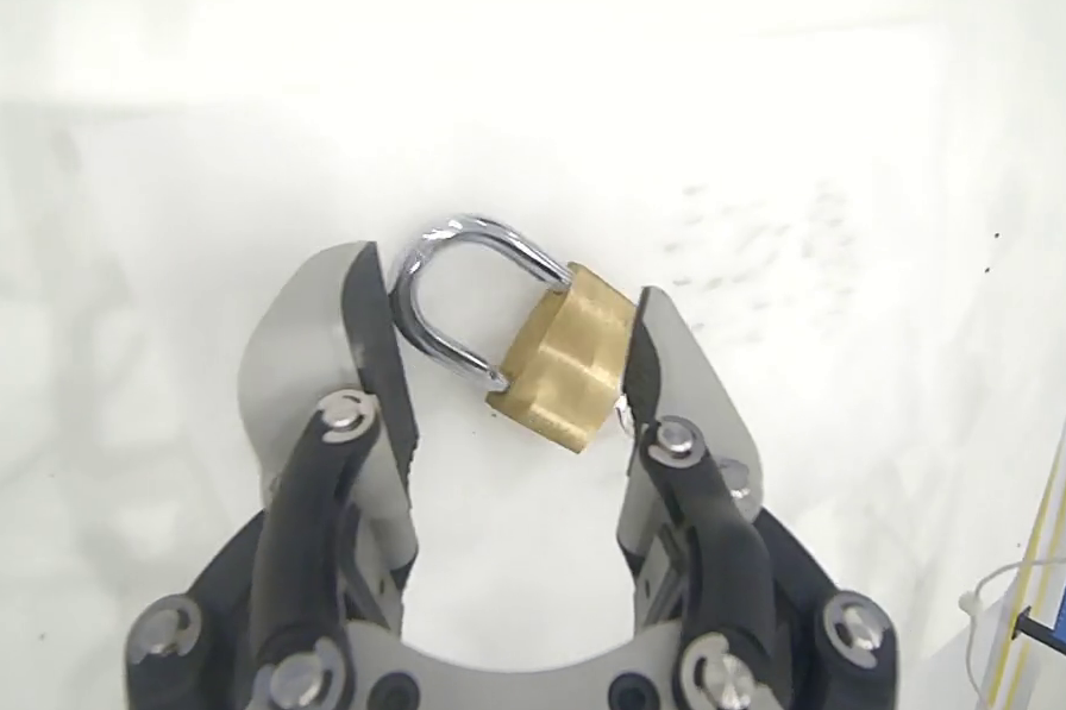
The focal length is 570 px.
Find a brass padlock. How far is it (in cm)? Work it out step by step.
Position in the image: (556, 379)
Opposite edges: (479, 383), (550, 257)
Size in pixels = sqrt((550 - 479)^2 + (383 - 257)^2) = 145 px
Actual size: about 3.8 cm
Distance from the camera = focal length * actual size / size in pixels = 570 * 3.8 / 145 = 14.9 cm
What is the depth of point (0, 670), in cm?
11.8
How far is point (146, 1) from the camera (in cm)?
10.6
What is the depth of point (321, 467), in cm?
7.4
